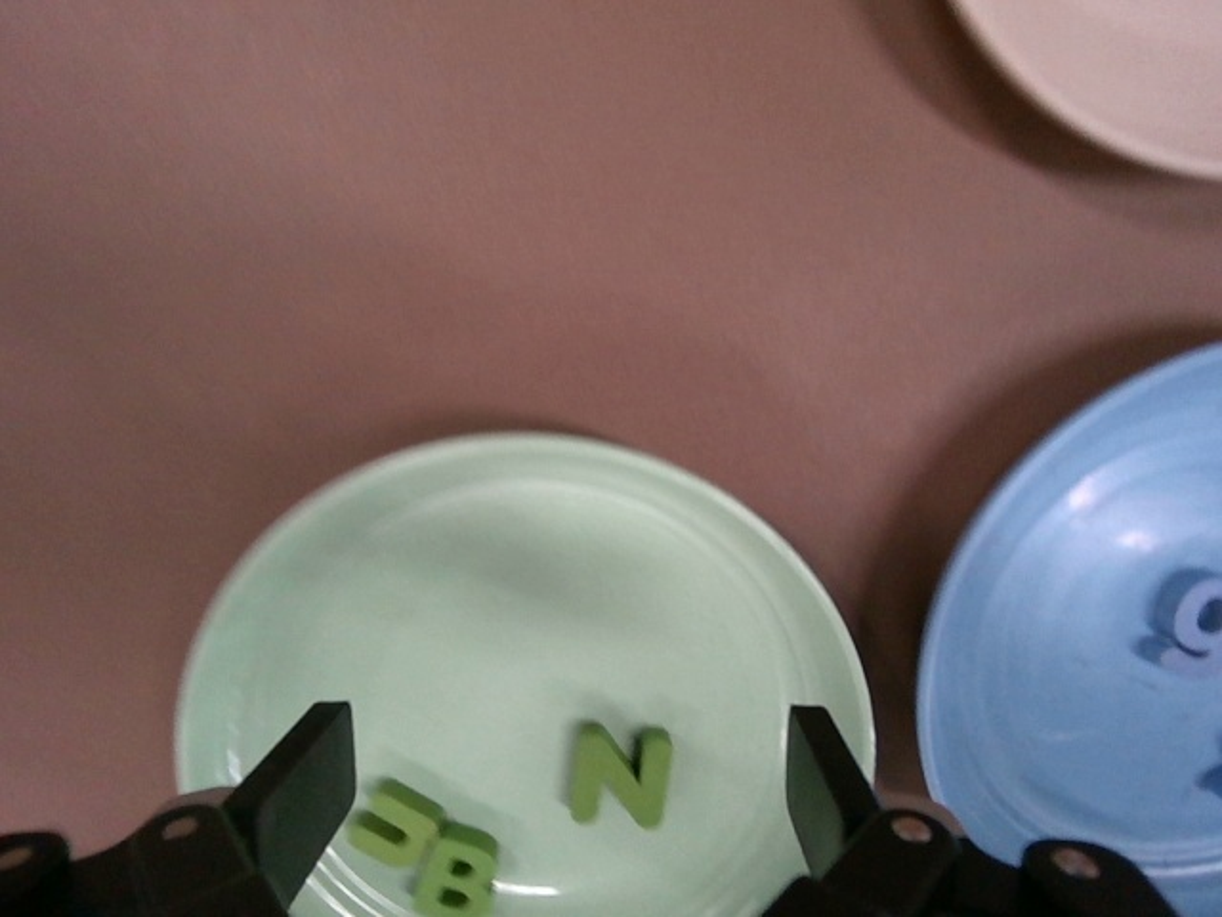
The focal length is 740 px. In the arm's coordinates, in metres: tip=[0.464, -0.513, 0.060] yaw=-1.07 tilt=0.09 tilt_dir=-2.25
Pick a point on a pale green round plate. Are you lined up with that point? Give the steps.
Pale green round plate: at (499, 591)
Spot straight below the gripper: (576, 635)
Offset right in the picture ~ -0.022 m
Offset up in the picture ~ 0.016 m
Picture right, in the arm's axes = (cos(yaw), sin(yaw)) = (cos(-1.07), sin(-1.07)) = (0.480, -0.877)
Picture up, in the arm's axes = (-sin(yaw), cos(yaw)) = (0.877, 0.480)
Move = offset right * picture right + offset up * picture up = -0.022 * (0.480, -0.877) + 0.016 * (0.877, 0.480) = (0.003, 0.027) m
Target = tip + move = (0.464, -0.513) + (0.003, 0.027) = (0.467, -0.486) m
Length of the move = sqrt(0.003**2 + 0.027**2) = 0.027 m
Lined up (within 0.02 m)? 0.027 >= 0.02, so no
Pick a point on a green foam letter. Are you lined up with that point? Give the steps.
Green foam letter: at (401, 822)
Spot straight below the gripper: (576, 635)
Offset right in the picture ~ -0.056 m
Offset up in the picture ~ -0.058 m
Picture right, in the arm's axes = (cos(yaw), sin(yaw)) = (cos(-1.07), sin(-1.07)) = (0.480, -0.877)
Picture up, in the arm's axes = (-sin(yaw), cos(yaw)) = (0.877, 0.480)
Move = offset right * picture right + offset up * picture up = -0.056 * (0.480, -0.877) + (-0.058) * (0.877, 0.480) = (-0.078, 0.021) m
Target = tip + move = (0.464, -0.513) + (-0.078, 0.021) = (0.386, -0.492) m
Length of the move = sqrt((-0.078)**2 + 0.021**2) = 0.081 m
Lined up (within 0.02 m)? 0.081 >= 0.02, so no
